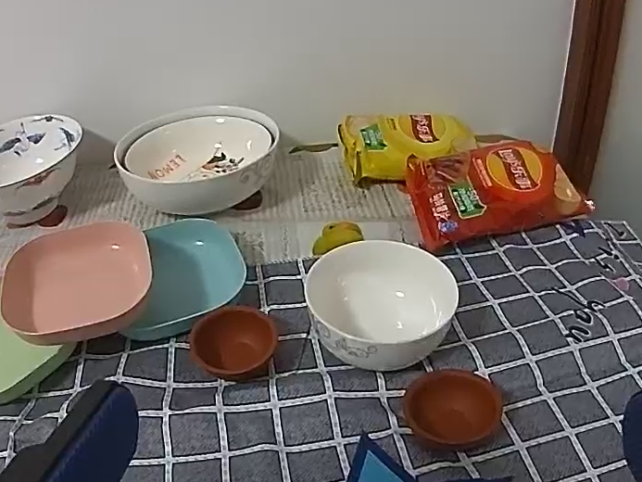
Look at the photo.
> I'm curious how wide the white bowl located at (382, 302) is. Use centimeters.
12.0 cm
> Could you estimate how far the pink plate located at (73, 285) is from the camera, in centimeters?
46.9 cm
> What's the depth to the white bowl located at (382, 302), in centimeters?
49.7 cm
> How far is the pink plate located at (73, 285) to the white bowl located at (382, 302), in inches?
11.2 in
